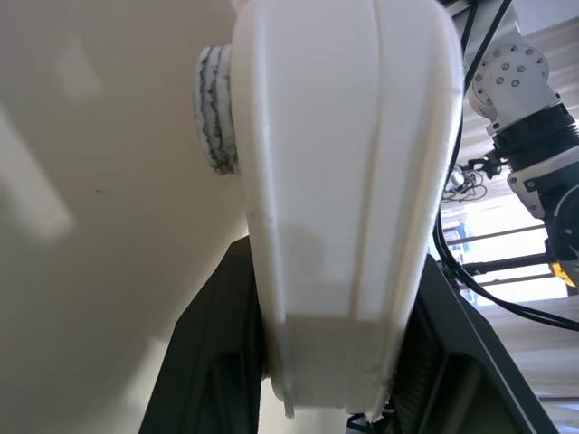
Query: Point (389,369) — depth, in metres?
Result: 0.068
Query: Point (432,274) — depth, in metres?
Result: 0.071
Query: Point (62,88) — depth, in metres?
Result: 0.082
Query: Point (292,74) — depth, in metres?
Result: 0.055
